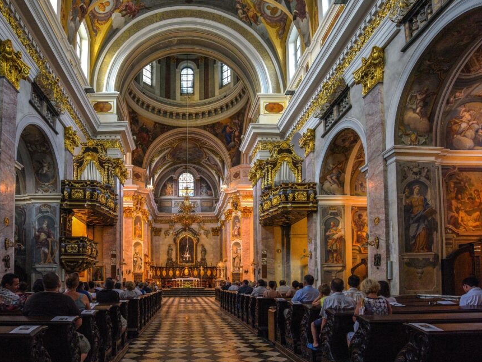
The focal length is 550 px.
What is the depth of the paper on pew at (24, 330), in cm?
408.2
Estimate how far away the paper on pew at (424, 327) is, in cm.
397.9
